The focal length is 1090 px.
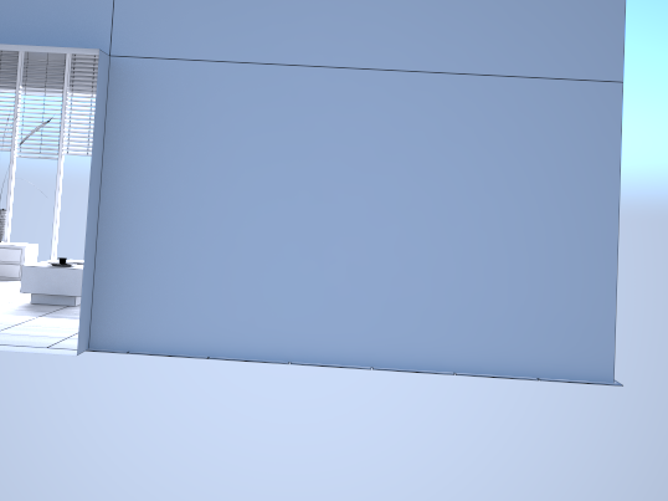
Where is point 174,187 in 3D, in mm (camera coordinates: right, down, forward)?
(-1209, -475, 8274)

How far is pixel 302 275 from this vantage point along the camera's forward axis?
829 cm

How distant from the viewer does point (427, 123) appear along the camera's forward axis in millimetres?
8235

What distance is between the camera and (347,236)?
8.27 meters

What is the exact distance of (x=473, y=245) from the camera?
27.1 ft

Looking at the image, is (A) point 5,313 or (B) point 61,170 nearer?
(A) point 5,313

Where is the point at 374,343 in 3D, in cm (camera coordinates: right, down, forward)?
(30, 68, 830)

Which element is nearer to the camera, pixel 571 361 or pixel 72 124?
pixel 571 361

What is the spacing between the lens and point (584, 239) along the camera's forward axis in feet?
27.1

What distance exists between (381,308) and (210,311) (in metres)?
1.28

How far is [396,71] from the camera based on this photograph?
8.23 m

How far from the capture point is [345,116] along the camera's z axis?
8.24m

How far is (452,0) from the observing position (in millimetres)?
8198

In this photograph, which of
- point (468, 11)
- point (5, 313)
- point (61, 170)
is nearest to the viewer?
point (468, 11)

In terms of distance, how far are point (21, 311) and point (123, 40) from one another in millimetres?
3466

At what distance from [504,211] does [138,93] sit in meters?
2.91

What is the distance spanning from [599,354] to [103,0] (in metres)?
4.58

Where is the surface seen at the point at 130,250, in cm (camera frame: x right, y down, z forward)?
(-153, 0, 830)

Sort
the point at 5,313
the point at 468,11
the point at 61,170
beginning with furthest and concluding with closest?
the point at 61,170, the point at 5,313, the point at 468,11

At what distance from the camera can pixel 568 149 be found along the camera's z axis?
8235 mm

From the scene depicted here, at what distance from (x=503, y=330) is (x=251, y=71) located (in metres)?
2.70

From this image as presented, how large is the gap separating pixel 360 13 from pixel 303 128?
38.8 inches

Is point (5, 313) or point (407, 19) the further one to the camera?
point (5, 313)
